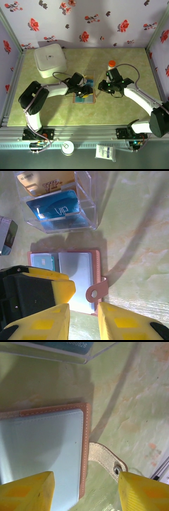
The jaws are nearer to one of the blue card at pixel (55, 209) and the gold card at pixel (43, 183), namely the blue card.
